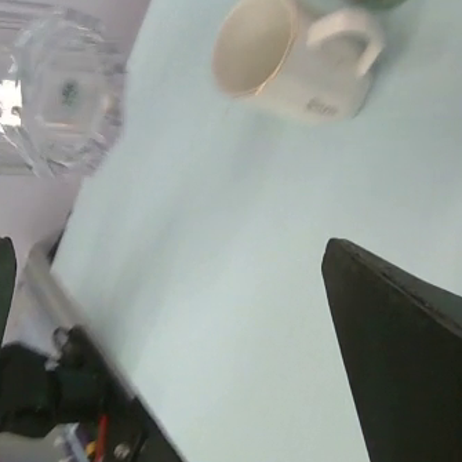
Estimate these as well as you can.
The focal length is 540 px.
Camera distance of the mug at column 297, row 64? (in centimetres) 35.9 centimeters
